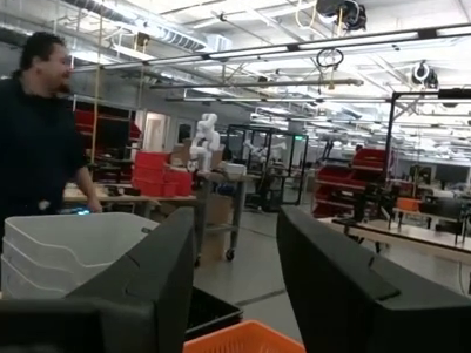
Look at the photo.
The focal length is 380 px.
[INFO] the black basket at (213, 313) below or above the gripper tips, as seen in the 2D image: below
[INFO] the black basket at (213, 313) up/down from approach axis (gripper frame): 27.5cm down
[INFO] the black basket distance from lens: 44.4cm
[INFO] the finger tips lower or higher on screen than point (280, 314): higher
